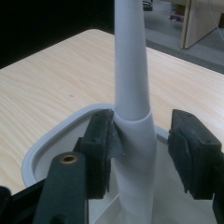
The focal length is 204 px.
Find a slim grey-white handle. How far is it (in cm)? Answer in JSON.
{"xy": [131, 93], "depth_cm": 8.5}
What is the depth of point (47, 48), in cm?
45.6
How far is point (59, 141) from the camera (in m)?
0.14
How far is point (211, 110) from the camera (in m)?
0.30
